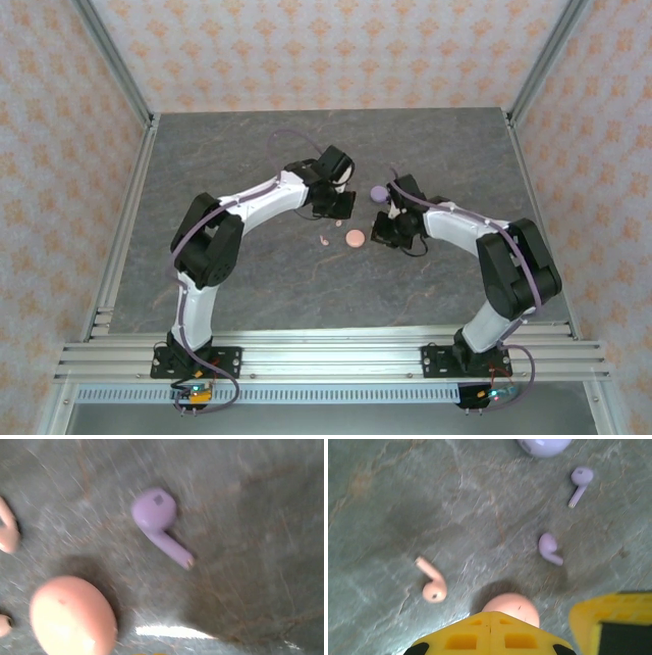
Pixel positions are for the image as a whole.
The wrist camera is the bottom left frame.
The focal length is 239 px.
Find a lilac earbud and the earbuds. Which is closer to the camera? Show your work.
Lilac earbud: at (159, 521), depth ~ 8.7 cm
Earbuds: at (3, 527), depth ~ 13.2 cm
Compare the depths: 8.7 < 13.2
Closer: lilac earbud
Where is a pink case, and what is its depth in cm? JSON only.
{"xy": [73, 622], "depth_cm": 10.9}
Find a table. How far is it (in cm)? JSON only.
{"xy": [268, 552], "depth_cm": 8.3}
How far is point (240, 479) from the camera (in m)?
0.081
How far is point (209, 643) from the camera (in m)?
0.104
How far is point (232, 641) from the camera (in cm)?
9.9
